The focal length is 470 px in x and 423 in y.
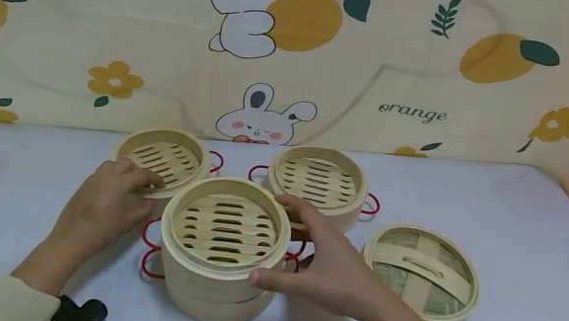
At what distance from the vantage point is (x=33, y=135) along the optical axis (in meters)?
0.669

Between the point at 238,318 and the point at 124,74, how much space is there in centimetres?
34.3

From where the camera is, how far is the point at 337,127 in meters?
0.702

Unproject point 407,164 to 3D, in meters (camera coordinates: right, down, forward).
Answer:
(0.186, 0.005, 0.749)

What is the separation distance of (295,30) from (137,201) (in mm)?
285

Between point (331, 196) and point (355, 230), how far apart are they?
0.056 metres

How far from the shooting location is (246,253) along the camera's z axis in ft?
1.611

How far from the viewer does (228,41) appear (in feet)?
1.766

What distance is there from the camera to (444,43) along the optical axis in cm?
56.2

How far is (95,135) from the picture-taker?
0.692 meters

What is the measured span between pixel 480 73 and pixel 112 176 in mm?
465

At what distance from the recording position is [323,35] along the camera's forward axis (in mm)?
545

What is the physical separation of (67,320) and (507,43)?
1.906 ft

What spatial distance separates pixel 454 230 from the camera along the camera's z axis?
2.126 feet

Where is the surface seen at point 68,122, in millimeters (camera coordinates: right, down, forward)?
(-321, -61, 678)

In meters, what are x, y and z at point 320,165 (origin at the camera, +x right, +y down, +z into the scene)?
(0.049, 0.007, 0.673)

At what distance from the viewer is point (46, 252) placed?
0.457 meters

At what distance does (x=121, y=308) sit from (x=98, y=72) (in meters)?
0.307
